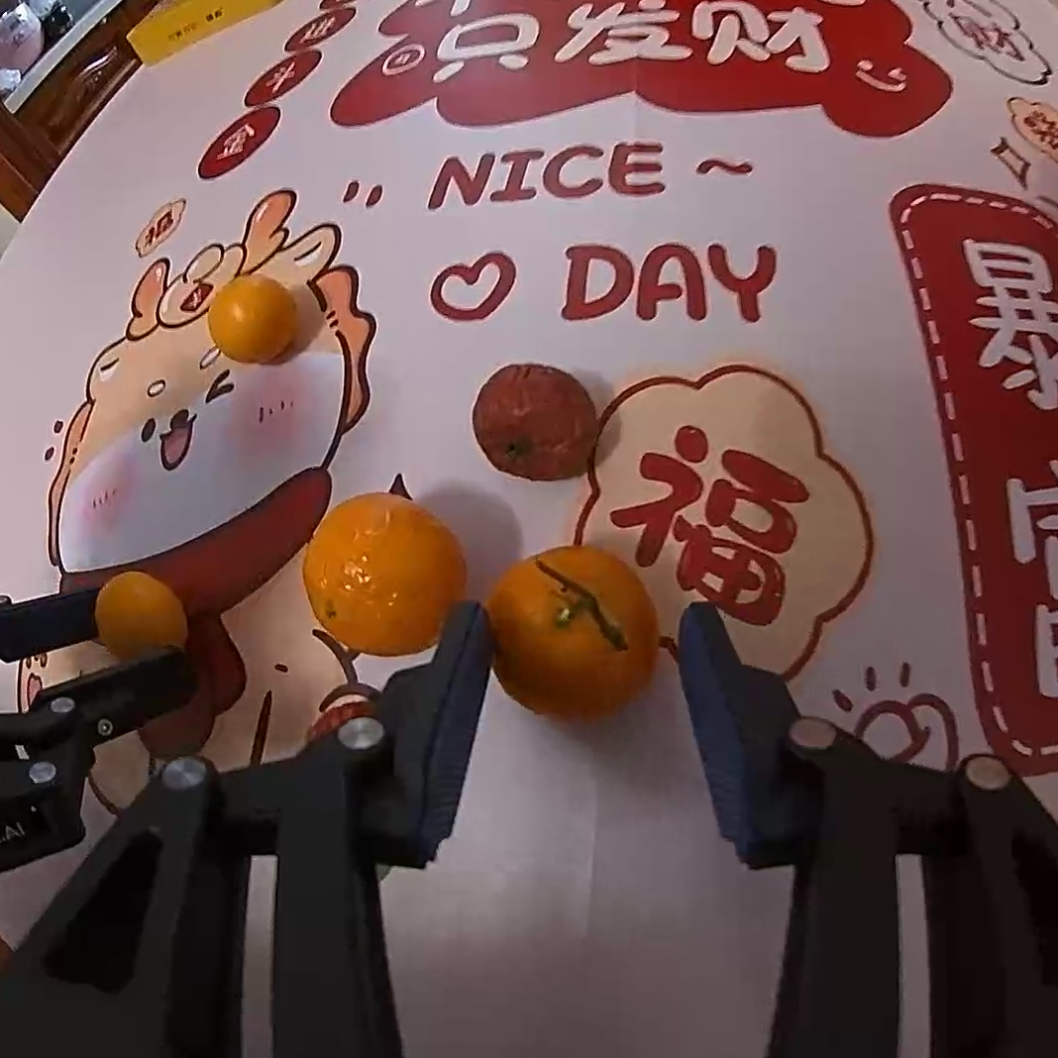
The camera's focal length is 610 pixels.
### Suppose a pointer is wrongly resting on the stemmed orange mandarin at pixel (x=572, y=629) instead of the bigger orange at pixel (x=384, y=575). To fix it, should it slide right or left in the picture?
Left

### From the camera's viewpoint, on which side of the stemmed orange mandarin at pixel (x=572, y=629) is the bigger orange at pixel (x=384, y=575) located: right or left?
Left

